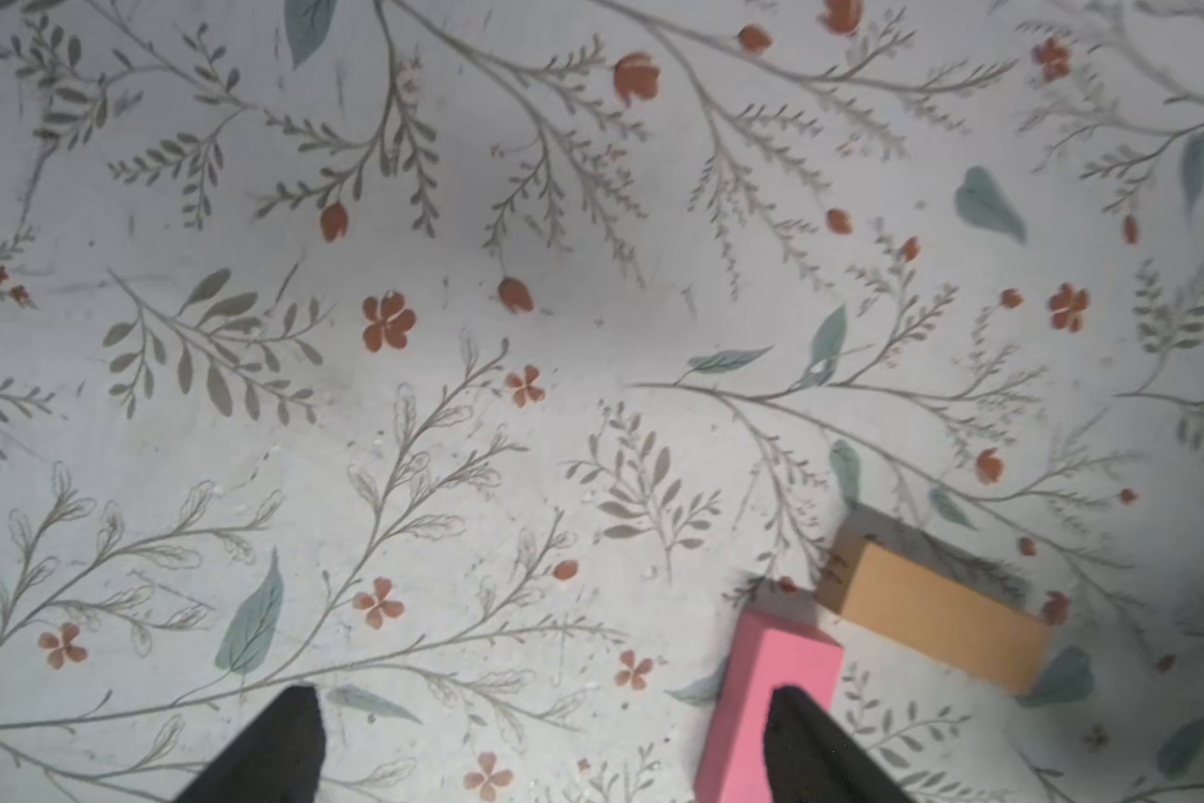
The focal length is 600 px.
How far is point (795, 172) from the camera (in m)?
0.194
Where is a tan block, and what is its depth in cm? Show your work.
Pixel: (879, 590)
Edges: (828, 566), (1041, 665)
Span in pixels = √((1041 - 828)² + (665 - 566)²) = 235 px
Physical span ≈ 7.8 cm
Distance = focal length · physical span / span in pixels = 600 · 7.8 / 235 = 19.9 cm
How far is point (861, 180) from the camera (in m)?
0.197
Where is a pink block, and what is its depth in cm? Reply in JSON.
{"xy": [779, 653], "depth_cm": 18.1}
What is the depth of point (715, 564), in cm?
19.3
